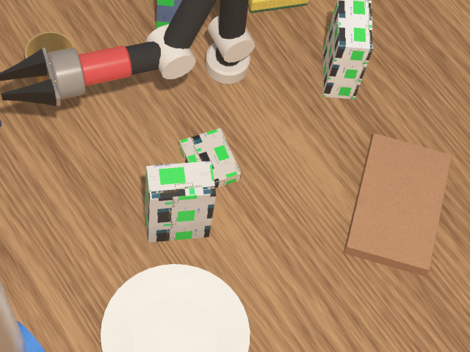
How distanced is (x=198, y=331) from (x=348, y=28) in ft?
1.81

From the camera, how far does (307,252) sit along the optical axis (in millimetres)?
1661

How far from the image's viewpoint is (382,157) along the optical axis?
1725mm

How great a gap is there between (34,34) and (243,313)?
63.7cm

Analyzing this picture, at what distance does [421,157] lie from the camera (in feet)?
5.68

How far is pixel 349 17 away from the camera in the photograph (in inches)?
66.66

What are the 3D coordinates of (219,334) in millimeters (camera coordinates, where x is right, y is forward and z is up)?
(-24, 1578, -245)

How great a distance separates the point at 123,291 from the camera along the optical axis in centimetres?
158.3

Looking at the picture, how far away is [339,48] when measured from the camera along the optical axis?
1672 millimetres

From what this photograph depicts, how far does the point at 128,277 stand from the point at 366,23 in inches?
22.53

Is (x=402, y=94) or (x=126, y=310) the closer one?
(x=126, y=310)

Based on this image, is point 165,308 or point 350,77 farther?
point 350,77

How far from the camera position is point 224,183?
1698 mm

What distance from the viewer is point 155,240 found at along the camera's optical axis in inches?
64.60

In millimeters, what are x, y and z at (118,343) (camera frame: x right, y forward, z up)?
(-177, 1550, -255)

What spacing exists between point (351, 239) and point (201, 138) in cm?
30.2

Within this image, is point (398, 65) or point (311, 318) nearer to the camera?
point (311, 318)

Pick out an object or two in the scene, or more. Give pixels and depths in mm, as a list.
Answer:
- box (214,152): 1702 mm
